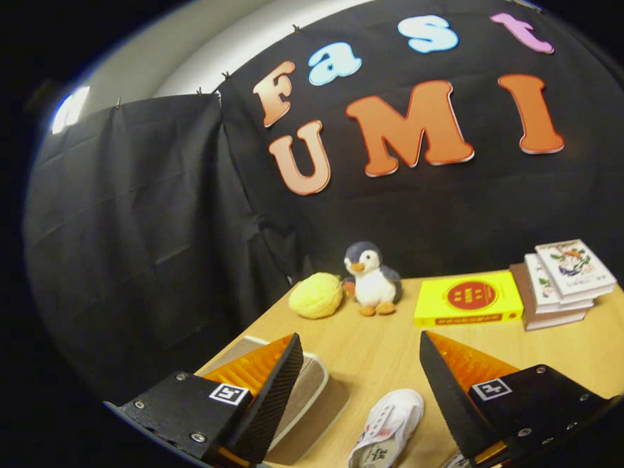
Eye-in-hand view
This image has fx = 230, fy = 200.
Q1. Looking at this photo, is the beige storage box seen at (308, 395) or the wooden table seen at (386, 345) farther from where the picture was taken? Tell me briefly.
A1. The wooden table.

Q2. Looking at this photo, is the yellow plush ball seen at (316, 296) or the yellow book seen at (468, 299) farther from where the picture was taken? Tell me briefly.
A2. The yellow plush ball.

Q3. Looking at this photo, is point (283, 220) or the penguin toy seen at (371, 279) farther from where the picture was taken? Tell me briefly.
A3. Point (283, 220).

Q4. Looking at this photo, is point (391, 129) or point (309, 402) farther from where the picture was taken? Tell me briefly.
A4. Point (391, 129).

